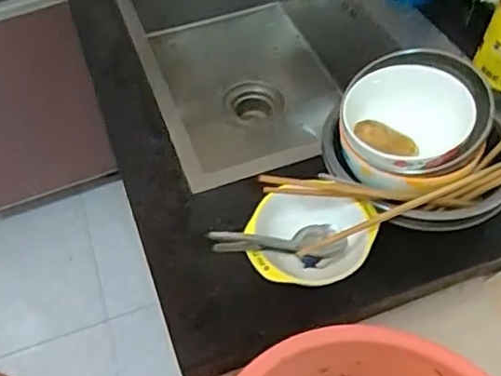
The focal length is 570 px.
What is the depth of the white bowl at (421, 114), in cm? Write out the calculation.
Opposite edges: (338, 121), (493, 121)
Physical span ≈ 16.6 cm
Span in pixels = 493 - 338 = 155 px
Depth = focal length * physical span / span in pixels = 570 * 16.6 / 155 = 61.0 cm
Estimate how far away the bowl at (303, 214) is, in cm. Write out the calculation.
Opposite edges: (243, 232), (378, 232)
Physical span ≈ 14.0 cm
Span in pixels = 378 - 243 = 135 px
Depth = focal length * physical span / span in pixels = 570 * 14.0 / 135 = 59.1 cm
